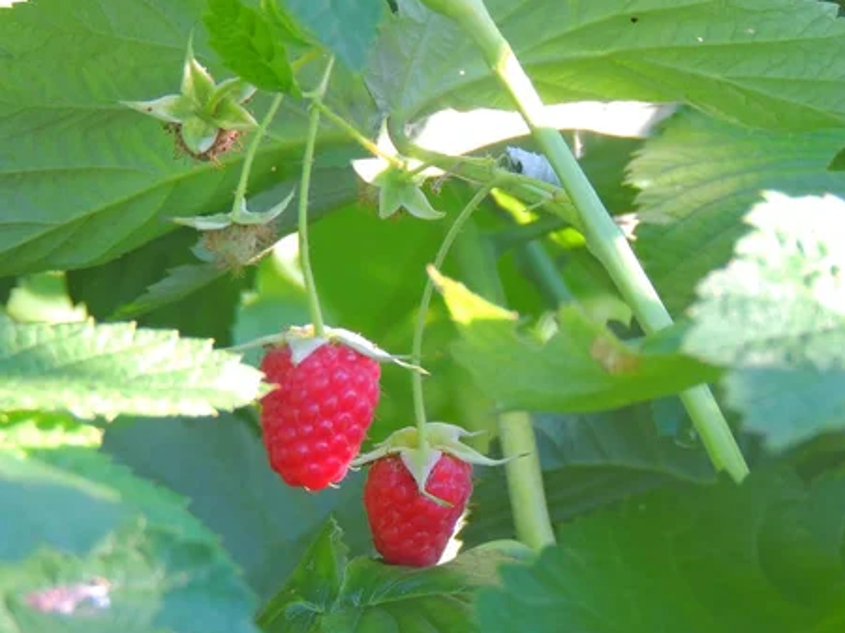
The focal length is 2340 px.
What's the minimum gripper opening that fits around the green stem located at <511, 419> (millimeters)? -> about 5 mm
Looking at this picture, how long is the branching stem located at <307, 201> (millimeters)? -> about 44 mm
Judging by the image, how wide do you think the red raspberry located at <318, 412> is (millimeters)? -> about 17 mm
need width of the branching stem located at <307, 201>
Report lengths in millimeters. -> about 2 mm
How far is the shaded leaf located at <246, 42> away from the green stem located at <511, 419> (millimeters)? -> about 95 mm
